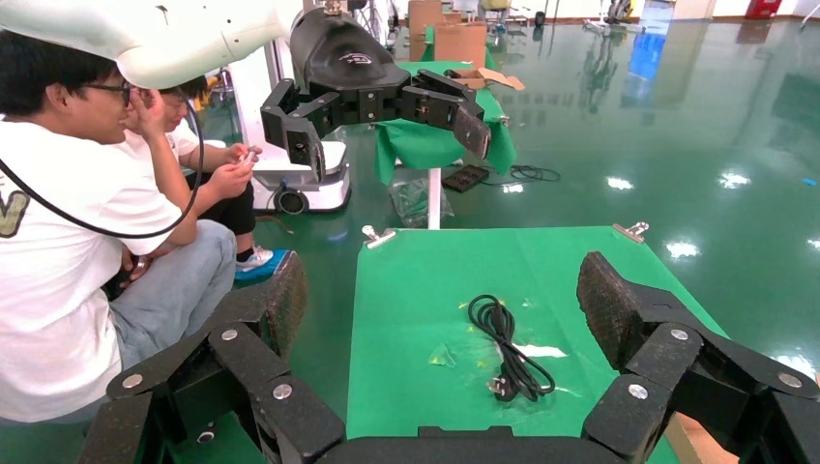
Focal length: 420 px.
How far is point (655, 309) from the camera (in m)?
0.109
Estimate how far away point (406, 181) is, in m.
2.711
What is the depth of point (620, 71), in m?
4.833
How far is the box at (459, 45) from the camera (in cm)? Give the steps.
Physical span ≈ 43.3 cm
Opposite edges: (435, 45), (485, 45)
Span in pixels = 485 − 435 = 50 px
Depth = focal length × physical span / span in pixels = 420 × 43.3 / 50 = 363.7 cm
